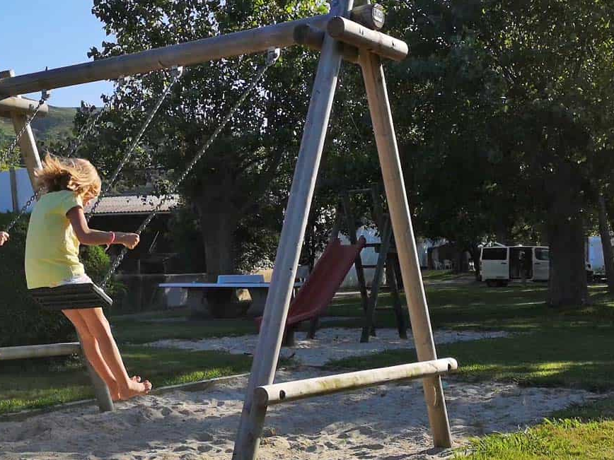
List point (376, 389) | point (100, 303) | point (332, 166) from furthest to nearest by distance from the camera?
point (332, 166) > point (376, 389) > point (100, 303)

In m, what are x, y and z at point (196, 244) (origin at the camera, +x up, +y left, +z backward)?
(-0.46, 3.54, -28.46)

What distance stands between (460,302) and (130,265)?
11.5 meters

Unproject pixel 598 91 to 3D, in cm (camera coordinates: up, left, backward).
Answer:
(251, -528, -1595)

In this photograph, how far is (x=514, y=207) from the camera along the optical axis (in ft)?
64.9

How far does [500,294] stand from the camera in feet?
95.5

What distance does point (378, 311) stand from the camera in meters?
20.5

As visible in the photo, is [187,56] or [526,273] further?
[526,273]

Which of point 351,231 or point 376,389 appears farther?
point 351,231

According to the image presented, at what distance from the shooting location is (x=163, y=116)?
721 inches

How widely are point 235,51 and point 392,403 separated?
11.4ft

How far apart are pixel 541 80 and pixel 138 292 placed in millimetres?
12243

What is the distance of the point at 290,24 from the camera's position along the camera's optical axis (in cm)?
514

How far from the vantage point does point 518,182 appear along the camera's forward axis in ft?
61.8

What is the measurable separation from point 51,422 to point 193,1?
14.6 m

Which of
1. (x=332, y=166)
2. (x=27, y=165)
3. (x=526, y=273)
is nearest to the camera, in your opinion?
(x=27, y=165)

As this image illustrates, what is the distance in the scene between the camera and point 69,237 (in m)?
5.48

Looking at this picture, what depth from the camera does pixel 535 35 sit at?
17.0m

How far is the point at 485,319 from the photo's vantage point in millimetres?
17390

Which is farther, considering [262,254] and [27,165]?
[262,254]

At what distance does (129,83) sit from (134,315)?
6833mm

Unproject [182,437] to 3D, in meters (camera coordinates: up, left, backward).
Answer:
(-1.45, 0.87, -6.16)

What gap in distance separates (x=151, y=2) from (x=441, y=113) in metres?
6.90
